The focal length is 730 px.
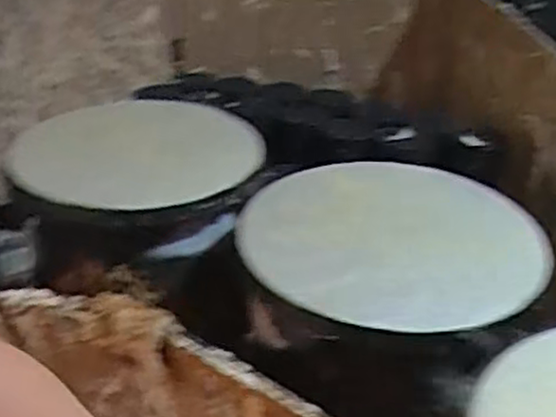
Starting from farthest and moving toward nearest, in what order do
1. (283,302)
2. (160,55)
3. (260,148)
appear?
(160,55) > (260,148) > (283,302)

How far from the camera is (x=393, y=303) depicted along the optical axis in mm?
832

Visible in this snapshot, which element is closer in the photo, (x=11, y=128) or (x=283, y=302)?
(x=283, y=302)

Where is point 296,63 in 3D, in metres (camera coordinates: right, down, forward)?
(0.050, -0.386, 1.945)

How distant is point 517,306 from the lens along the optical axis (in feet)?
2.76

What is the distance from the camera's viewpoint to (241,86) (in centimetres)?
149.2

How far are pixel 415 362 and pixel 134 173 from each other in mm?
669

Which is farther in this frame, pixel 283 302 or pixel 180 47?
pixel 180 47

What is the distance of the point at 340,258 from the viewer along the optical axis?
909 mm

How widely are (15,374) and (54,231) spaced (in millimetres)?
771

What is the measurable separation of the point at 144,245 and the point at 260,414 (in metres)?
0.32

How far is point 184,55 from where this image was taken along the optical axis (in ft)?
6.32

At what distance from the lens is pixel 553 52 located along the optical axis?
1.39 metres

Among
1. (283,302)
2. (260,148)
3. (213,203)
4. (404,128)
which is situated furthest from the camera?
(404,128)

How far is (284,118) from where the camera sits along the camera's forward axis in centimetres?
146.2

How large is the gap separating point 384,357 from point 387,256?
13.1cm

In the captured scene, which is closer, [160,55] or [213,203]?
[213,203]

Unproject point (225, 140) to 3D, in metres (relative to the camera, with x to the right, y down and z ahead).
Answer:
(-0.086, -0.111, 1.192)

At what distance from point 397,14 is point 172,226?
1001mm

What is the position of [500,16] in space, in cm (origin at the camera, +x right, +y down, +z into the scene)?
(48.0, -41.4, 158.1)

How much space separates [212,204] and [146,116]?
1.077 feet

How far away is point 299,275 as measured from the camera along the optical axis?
35.34 inches

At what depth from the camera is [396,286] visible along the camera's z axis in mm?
848
